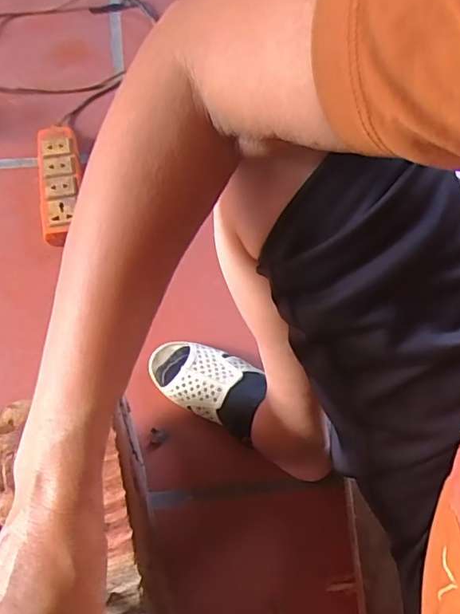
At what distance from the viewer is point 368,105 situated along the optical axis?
179 mm

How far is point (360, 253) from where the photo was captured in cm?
27.6

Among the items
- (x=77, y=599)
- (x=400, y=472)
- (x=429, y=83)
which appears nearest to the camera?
(x=429, y=83)

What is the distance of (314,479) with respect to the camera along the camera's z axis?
572 mm

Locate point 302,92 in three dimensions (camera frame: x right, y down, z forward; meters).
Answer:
(0.028, -0.082, 0.193)

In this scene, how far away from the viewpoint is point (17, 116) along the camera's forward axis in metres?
0.83

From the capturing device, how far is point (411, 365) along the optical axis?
314 mm

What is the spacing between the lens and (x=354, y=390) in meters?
0.34

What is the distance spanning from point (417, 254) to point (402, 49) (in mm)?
138

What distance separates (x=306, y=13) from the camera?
0.597 feet

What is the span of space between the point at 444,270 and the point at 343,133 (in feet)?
0.45

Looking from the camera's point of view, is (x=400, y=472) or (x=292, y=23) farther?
(x=400, y=472)

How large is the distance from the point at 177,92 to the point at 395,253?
0.14 metres

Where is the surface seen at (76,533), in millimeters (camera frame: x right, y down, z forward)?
(-73, 107, 235)

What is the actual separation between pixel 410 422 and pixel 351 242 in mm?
141

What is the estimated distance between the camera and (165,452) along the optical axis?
60.2 centimetres

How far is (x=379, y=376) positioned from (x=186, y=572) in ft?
1.17

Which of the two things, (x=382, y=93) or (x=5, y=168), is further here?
(x=5, y=168)

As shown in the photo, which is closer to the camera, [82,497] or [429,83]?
[429,83]

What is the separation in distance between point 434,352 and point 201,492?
0.37 meters

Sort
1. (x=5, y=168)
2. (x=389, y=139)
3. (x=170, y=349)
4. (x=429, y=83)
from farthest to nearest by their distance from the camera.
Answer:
(x=5, y=168) → (x=170, y=349) → (x=389, y=139) → (x=429, y=83)

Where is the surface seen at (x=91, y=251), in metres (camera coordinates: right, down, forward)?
(-0.063, -0.025, 0.228)

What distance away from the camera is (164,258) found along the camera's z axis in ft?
0.81
